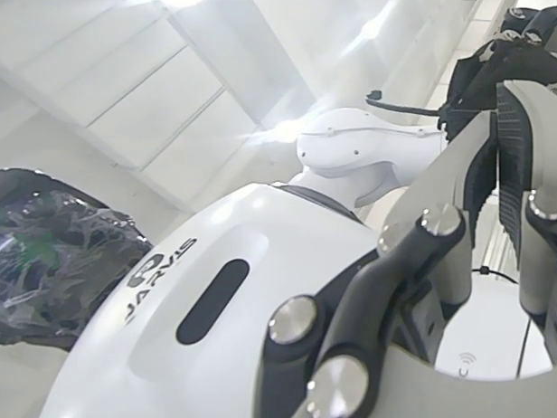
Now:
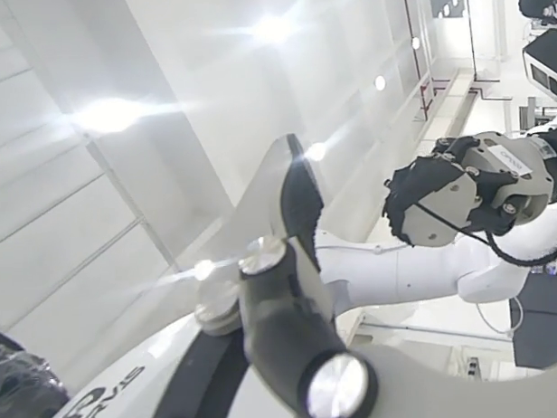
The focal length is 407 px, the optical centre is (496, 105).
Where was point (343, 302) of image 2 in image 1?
[389, 183]
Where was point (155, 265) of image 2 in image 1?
[246, 125]
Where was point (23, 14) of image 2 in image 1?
out of view
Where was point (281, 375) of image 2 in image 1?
on the gripper
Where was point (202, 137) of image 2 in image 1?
[265, 13]
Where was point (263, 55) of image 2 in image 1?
out of view
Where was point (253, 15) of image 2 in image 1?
out of view
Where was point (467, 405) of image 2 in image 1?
on the gripper
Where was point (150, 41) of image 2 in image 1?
out of view
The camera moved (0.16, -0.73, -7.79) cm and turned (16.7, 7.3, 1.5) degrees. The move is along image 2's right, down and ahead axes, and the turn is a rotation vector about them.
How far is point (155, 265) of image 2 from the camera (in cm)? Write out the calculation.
In image 1: (246, 125)
Lens distortion: small
Without the rotation = (246, 125) rotated by (-16.7, -7.3, -1.5) degrees = (150, 266)
Disparity in x = 150 − 155 = -5 px, too small to triangulate
Estimated depth ≈ 372.4 cm
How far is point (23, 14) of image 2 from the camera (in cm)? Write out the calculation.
In image 1: out of view, so can't triangulate
Estimated depth ≈ 280.3 cm
